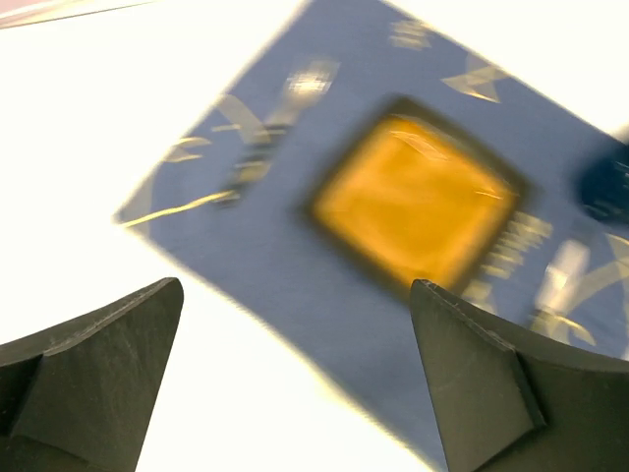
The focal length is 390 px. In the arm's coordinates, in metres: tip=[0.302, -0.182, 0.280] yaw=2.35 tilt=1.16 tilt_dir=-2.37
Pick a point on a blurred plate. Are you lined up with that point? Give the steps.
Blurred plate: at (423, 206)
Spot straight below the gripper: (301, 326)
Offset right in the image ≈ 0.134 m
Offset up in the image ≈ 0.130 m
Image right, in the arm's axes = (cos(yaw), sin(yaw)) = (cos(2.35), sin(2.35)) = (-0.703, 0.711)
Image up, in the arm's axes = (-sin(yaw), cos(yaw)) = (-0.711, -0.703)
Move = offset right * image right + offset up * image up = 0.134 * (-0.703, 0.711) + 0.130 * (-0.711, -0.703) = (-0.187, 0.004) m
Target = tip + move = (0.302, -0.182) + (-0.187, 0.004) = (0.115, -0.178) m
Length of the move = sqrt((-0.187)^2 + 0.004^2) = 0.187 m
Lined up (within 0.02 m)? 0.187 >= 0.02, so no
